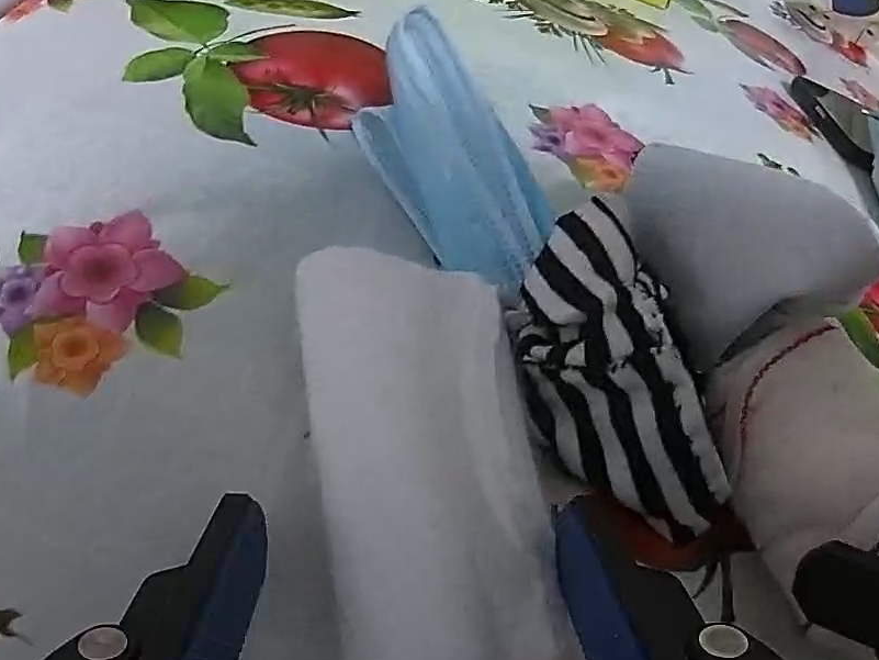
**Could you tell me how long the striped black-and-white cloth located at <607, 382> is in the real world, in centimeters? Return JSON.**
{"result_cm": 7}

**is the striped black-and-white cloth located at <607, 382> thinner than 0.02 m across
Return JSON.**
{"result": false}

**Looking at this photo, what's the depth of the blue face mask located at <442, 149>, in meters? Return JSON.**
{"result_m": 0.17}

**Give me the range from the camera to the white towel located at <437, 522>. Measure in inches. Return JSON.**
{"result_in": 5}

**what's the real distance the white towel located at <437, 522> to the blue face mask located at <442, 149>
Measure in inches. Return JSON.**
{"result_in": 4}

